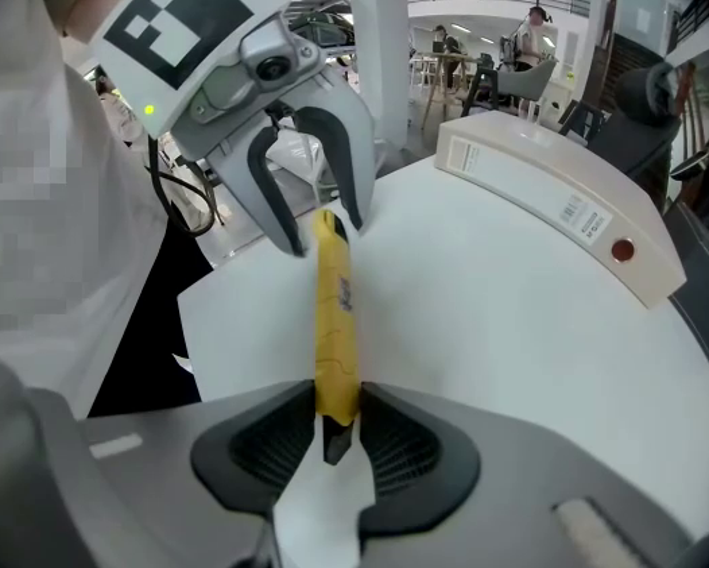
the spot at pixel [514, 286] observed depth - 137 millimetres
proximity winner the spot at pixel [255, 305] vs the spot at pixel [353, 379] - the spot at pixel [353, 379]
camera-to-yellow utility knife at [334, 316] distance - 127 millimetres
